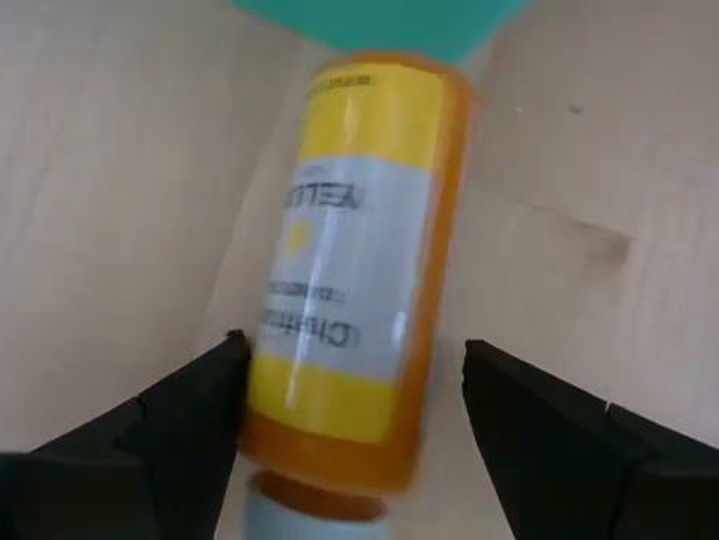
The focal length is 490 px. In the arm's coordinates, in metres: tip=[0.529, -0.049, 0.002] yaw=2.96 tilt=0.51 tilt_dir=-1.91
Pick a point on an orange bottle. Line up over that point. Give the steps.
Orange bottle: pixel (349, 255)
Spot straight below the gripper: (353, 359)
Gap right in the image ≈ -0.005 m
Gap up in the image ≈ 0.018 m
Image right, in the arm's axes = (cos(yaw), sin(yaw)) = (cos(2.96), sin(2.96)) = (-0.984, 0.181)
Image up, in the arm's axes = (-sin(yaw), cos(yaw)) = (-0.181, -0.984)
Move = gap right * image right + gap up * image up = -0.005 * (-0.984, 0.181) + 0.018 * (-0.181, -0.984) = (0.002, -0.019) m
Target = tip + move = (0.529, -0.049) + (0.002, -0.019) = (0.531, -0.068) m
Length of the move = sqrt(0.002^2 + (-0.019)^2) = 0.019 m
Lined up already (within 0.02 m)? 0.019 < 0.02, so yes
